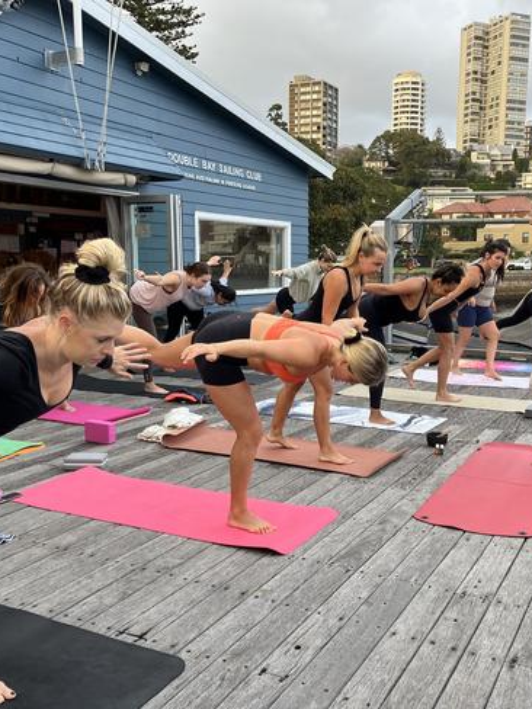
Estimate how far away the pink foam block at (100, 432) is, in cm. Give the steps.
Endpoints: (84, 432), (116, 432)
True span: about 24.8 cm
Span in the image = 116 - 84 = 32 px
Focal length: about 680 px
Distance = focal length * true span / span in the image = 680 * 24.8 / 32 = 527.0 cm
